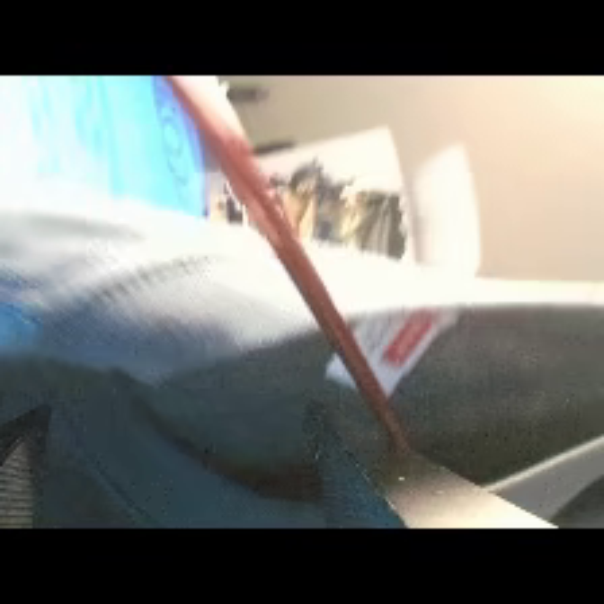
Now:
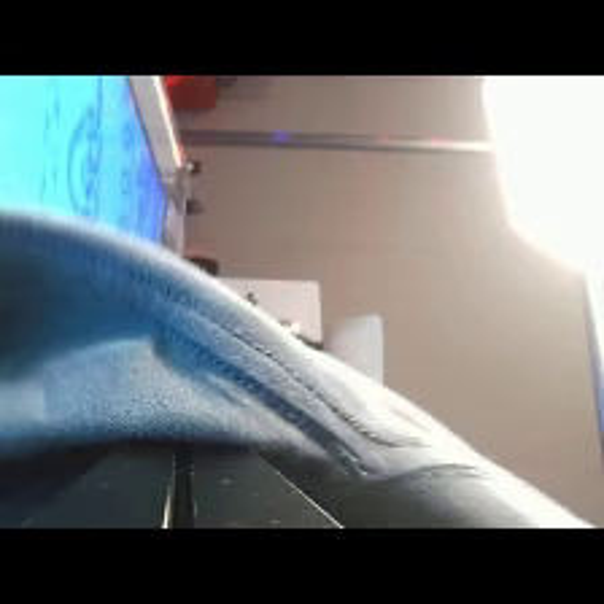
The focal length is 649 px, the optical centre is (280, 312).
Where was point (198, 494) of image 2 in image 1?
on the gripper
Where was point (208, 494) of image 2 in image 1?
on the gripper
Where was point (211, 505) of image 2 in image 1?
on the gripper
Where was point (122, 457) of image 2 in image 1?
on the gripper
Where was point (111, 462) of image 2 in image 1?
on the gripper
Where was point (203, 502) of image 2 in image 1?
on the gripper
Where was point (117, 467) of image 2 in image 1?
on the gripper
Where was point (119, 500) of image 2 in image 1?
on the gripper
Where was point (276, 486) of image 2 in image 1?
on the gripper
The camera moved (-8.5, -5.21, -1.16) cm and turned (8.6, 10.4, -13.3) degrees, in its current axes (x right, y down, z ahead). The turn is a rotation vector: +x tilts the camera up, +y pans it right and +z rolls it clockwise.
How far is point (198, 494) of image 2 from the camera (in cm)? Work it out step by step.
Same point in image 1: it moves with the camera, so can't triangulate
Estimated depth ≈ 11.1 cm
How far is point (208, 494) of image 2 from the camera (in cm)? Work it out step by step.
Same point in image 1: it moves with the camera, so can't triangulate
Estimated depth ≈ 11.1 cm
